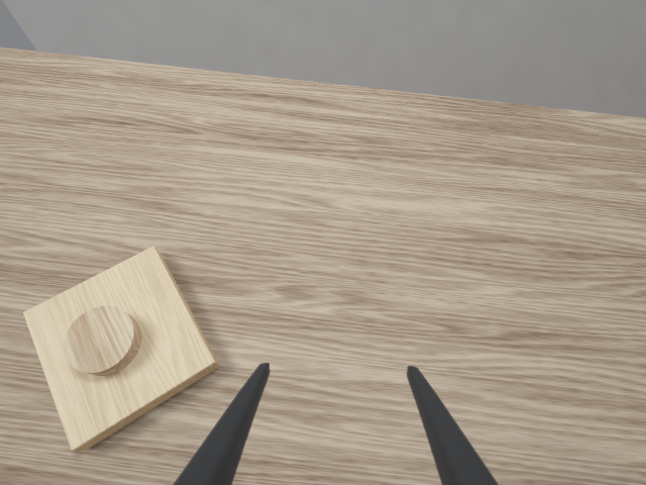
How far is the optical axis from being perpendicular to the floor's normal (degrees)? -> ~64°
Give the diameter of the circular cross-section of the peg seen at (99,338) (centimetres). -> ~4 centimetres
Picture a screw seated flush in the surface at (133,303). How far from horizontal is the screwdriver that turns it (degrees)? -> ~90°
